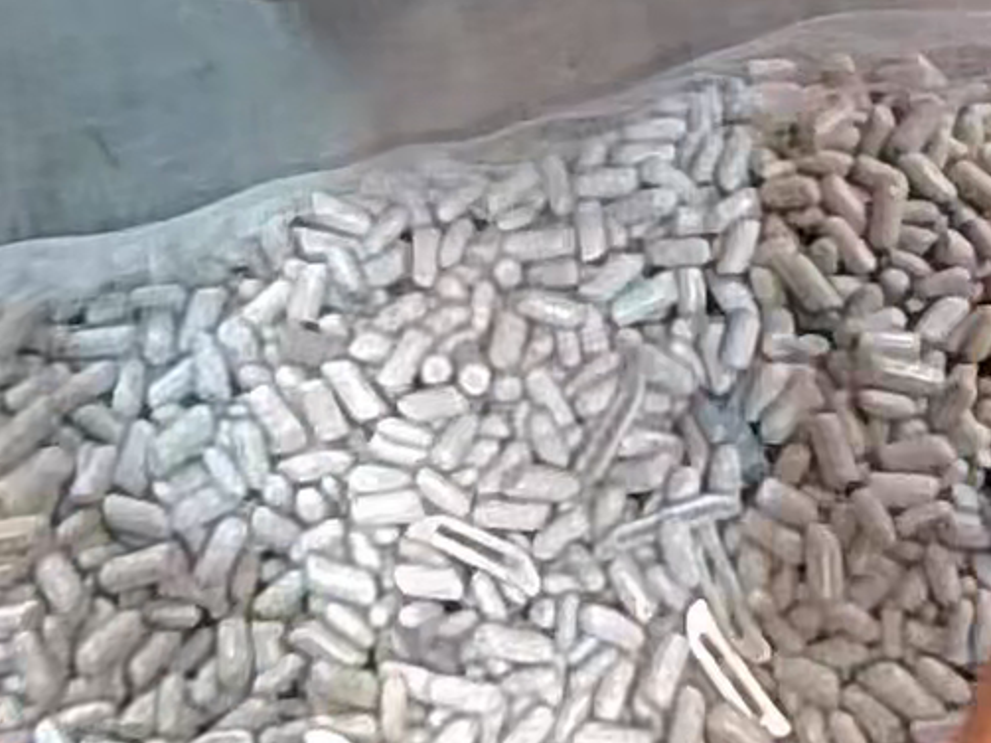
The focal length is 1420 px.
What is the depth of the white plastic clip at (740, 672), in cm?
36.9
